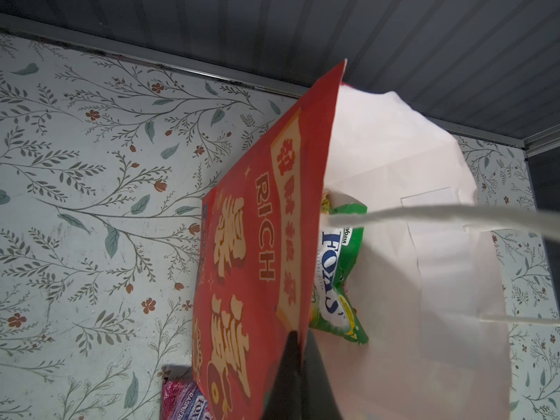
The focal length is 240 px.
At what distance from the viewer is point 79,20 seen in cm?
36.6

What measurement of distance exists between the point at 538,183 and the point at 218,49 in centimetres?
84.6

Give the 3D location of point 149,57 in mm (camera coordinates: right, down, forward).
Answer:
(-200, -221, 380)

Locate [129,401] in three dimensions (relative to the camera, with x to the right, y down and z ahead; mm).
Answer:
(-176, 211, 293)

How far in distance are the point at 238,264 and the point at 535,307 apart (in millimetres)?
685

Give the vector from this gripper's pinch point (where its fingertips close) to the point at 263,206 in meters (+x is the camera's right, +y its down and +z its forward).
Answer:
(-0.016, -0.052, 0.020)

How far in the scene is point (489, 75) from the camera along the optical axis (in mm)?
405

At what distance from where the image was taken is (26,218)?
307mm

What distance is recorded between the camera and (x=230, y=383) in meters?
0.131

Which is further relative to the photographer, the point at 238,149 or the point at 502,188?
the point at 502,188

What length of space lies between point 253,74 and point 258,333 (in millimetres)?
437

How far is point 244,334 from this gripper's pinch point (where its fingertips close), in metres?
0.036

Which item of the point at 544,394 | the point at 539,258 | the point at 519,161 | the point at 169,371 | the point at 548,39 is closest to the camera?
the point at 169,371

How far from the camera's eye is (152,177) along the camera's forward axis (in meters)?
0.348

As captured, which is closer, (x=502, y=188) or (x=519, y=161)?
(x=502, y=188)

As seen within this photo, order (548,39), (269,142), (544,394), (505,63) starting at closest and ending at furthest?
(269,142), (548,39), (505,63), (544,394)

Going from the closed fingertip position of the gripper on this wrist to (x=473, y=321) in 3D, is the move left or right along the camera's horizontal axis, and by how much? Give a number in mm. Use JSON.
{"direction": "right", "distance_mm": 144}

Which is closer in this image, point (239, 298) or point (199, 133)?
point (239, 298)

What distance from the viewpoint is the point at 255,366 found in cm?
10.5

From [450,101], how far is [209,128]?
49.4 cm

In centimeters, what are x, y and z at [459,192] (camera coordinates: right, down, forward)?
(15.0, -1.4, 18.4)

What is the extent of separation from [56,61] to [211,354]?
0.425 meters

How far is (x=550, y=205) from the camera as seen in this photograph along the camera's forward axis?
21.99 inches

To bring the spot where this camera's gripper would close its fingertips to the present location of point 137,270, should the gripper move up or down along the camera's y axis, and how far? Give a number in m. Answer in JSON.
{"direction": "down", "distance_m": 0.023}

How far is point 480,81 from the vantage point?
42.1 centimetres

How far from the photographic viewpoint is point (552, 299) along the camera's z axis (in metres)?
0.481

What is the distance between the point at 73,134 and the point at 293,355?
0.404 metres
